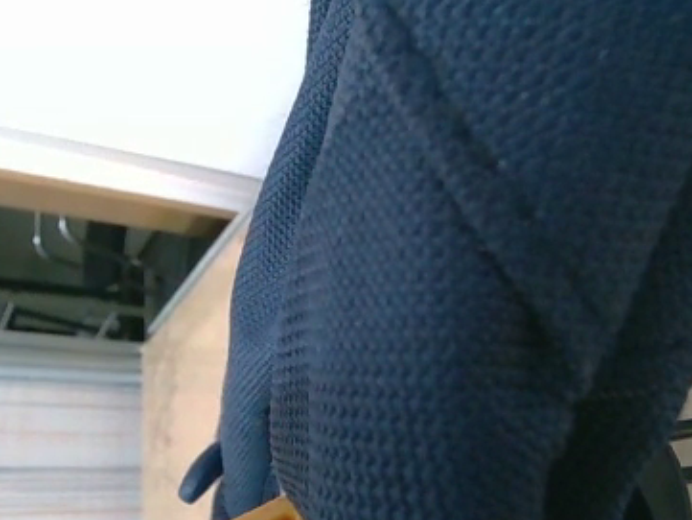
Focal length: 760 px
| the point at 436,357 distance from viewpoint | 2.0in |
| the point at 568,484 distance from viewpoint | 2.3in |
| the point at 169,440 distance from viewpoint | 30.3in |
| the point at 430,141 distance from viewpoint | 2.0in |
